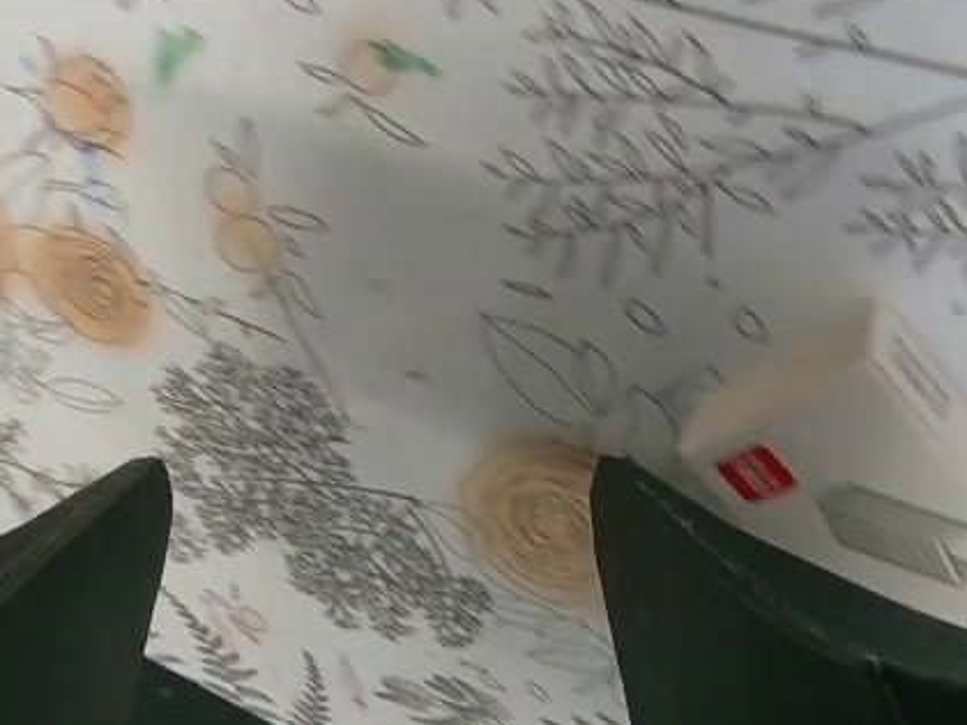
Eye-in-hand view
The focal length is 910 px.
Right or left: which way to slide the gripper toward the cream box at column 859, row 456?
Confirmed: right.
